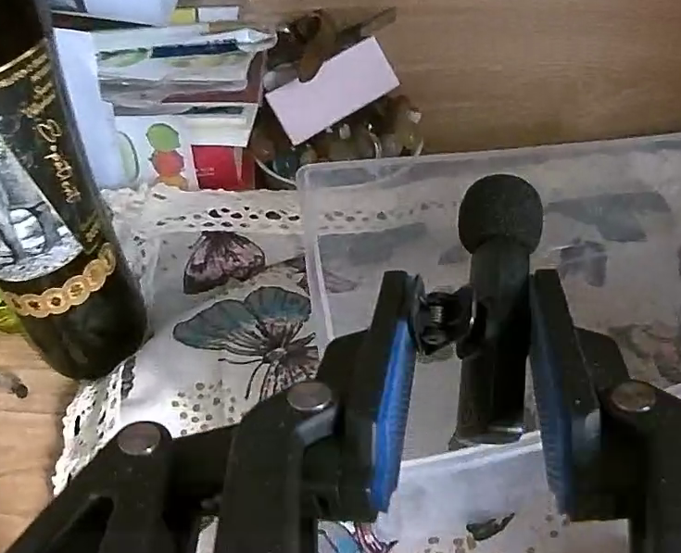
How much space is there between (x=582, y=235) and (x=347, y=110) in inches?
6.31

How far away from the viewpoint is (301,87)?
11.87 inches

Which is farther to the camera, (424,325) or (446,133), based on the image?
(446,133)

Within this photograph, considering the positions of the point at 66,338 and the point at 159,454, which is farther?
the point at 66,338

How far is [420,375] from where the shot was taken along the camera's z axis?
26.2 cm

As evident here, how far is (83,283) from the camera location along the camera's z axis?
0.792ft

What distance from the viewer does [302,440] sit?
0.081 m

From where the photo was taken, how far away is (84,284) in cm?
24.2

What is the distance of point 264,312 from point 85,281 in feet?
0.298

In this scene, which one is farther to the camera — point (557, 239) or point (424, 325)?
point (557, 239)

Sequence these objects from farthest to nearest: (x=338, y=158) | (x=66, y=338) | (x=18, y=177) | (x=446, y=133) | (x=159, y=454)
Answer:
(x=446, y=133) → (x=338, y=158) → (x=66, y=338) → (x=18, y=177) → (x=159, y=454)

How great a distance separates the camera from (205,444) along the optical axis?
83 millimetres

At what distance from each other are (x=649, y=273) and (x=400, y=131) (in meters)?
0.173

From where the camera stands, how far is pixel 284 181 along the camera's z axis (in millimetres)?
318

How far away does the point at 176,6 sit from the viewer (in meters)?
0.290

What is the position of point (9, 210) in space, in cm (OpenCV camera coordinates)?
(-13.4, -1.7, 20.1)

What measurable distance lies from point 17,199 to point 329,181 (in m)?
0.149

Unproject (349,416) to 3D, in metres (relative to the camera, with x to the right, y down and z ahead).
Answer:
(0.001, 0.021, 0.083)

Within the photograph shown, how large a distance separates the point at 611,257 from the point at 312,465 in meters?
0.283

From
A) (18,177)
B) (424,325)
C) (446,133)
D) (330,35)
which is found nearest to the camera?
(424,325)

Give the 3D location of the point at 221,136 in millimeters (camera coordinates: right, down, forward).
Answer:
(-62, -68, 282)

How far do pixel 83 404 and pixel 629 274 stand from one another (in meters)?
0.301

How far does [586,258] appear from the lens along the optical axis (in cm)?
31.0
